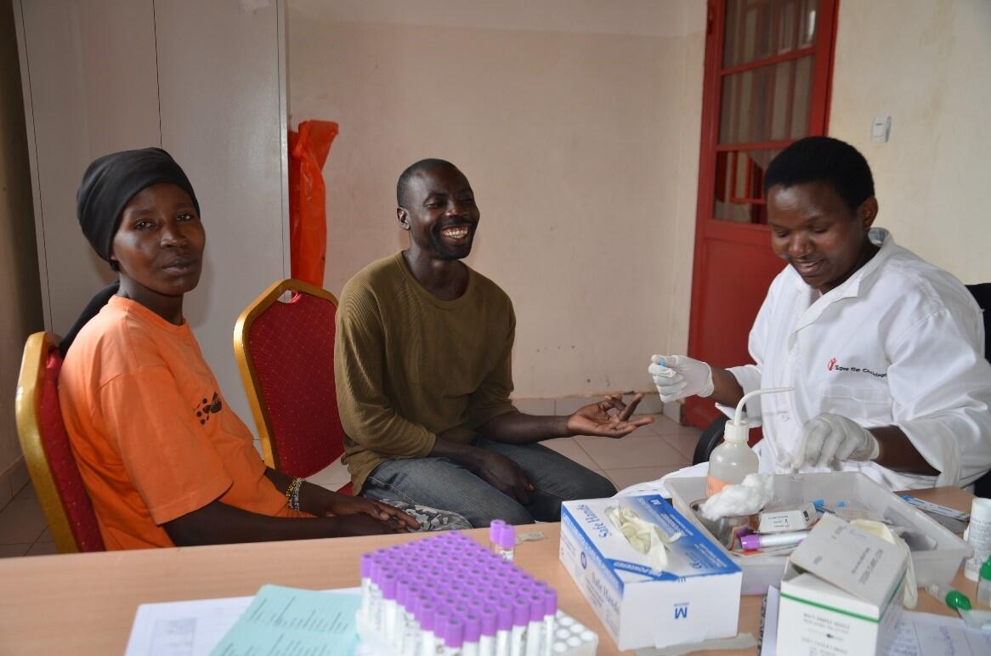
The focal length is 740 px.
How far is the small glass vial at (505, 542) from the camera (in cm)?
108.7
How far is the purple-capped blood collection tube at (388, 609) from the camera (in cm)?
86.4
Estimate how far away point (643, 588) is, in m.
0.917
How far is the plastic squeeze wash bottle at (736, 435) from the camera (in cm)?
113.1
